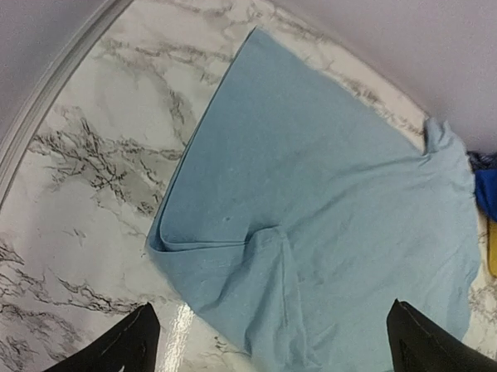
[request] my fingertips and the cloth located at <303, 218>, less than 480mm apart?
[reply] Yes.
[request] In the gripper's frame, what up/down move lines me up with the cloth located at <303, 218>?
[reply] 93mm down.
